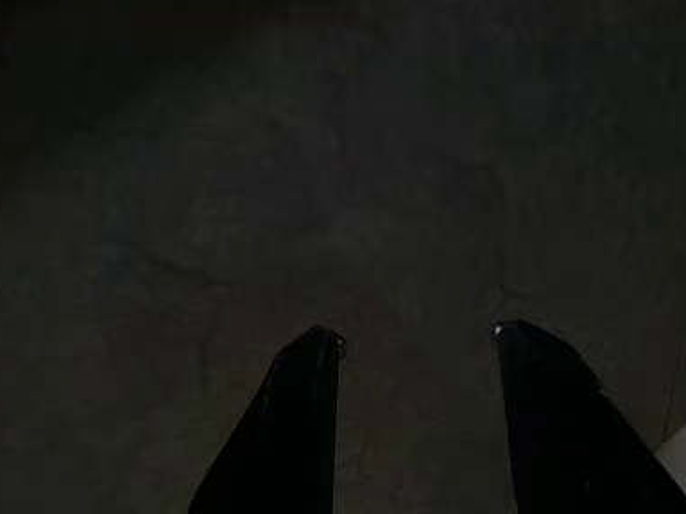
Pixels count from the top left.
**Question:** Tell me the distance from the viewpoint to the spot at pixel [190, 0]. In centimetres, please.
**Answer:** 19.6 cm

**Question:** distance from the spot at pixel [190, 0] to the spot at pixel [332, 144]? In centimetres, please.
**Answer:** 7.6 cm

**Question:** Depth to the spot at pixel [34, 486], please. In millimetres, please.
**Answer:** 271 mm

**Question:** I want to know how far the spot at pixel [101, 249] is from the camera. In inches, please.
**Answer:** 9.0 in

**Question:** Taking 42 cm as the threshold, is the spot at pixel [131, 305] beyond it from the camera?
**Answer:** no

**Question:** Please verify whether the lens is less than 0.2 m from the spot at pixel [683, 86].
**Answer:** no

